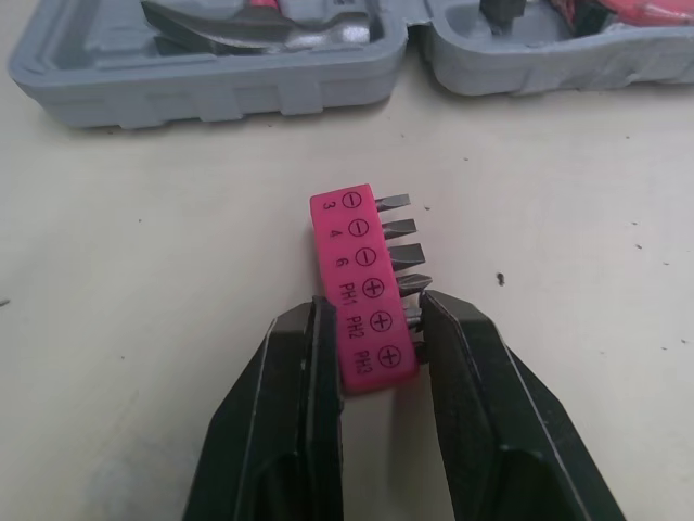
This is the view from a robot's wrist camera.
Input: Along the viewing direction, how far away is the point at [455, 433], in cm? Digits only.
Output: 7.0
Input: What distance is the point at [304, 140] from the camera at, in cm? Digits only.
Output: 13.3
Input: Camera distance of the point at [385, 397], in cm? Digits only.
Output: 9.4
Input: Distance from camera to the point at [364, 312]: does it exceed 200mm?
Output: no
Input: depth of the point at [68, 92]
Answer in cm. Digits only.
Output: 11.9
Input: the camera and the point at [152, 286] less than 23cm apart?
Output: yes
